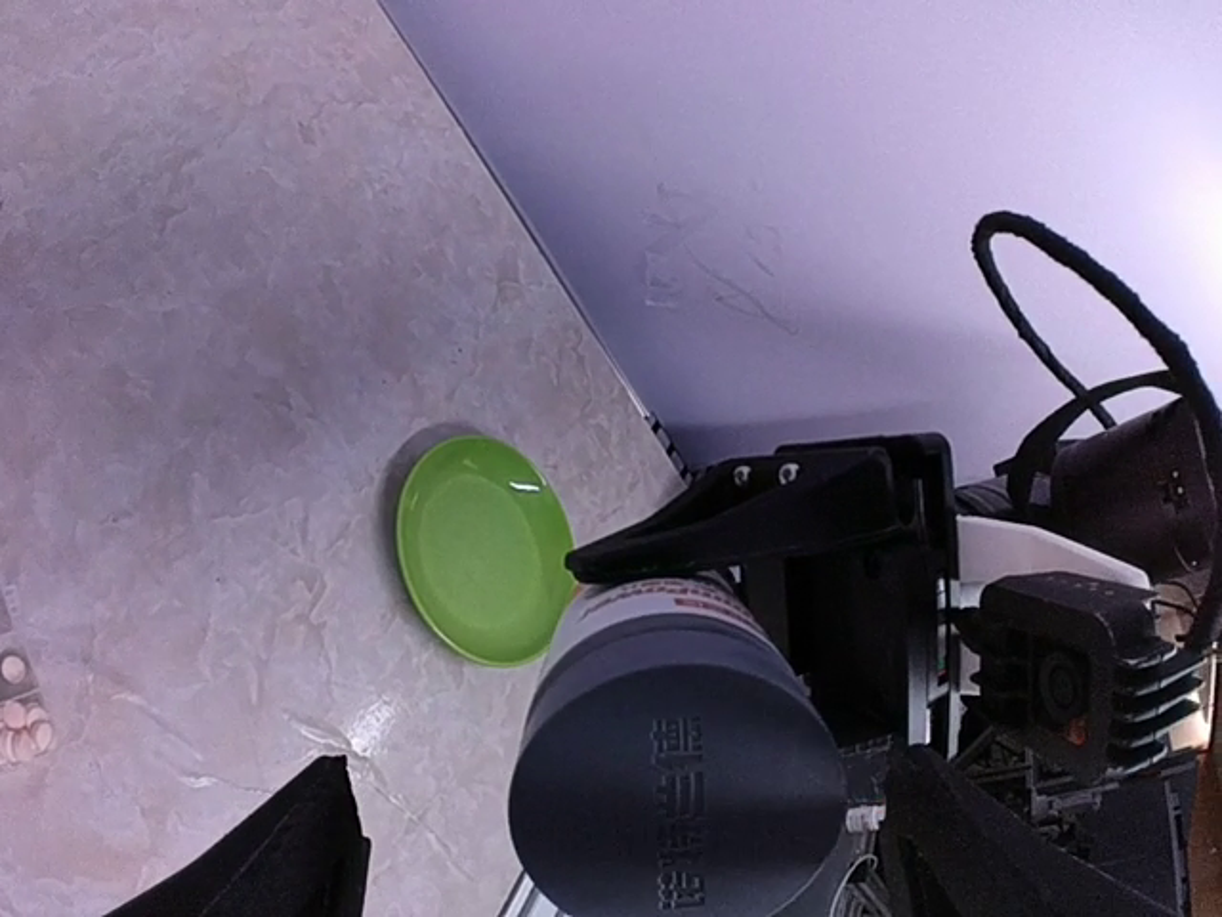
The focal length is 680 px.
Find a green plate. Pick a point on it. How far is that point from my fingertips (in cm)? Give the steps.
Where the fingertips would meet: at (621, 793), depth ~ 9.4 cm
Green plate: at (482, 526), depth ~ 43.4 cm
Ahead = object depth - fingertip depth = 43.4 - 9.4 = 34.0 cm
Right of the fingertips ~ -8.7 cm
Down from the fingertips ~ -0.7 cm
Distance = sqrt(ahead**2 + right**2 + down**2) = sqrt(34.0**2 + (-8.7)**2 + (-0.7)**2) = 35.1 cm
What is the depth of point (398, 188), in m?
0.470
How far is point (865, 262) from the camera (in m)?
0.577
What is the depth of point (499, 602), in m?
0.427
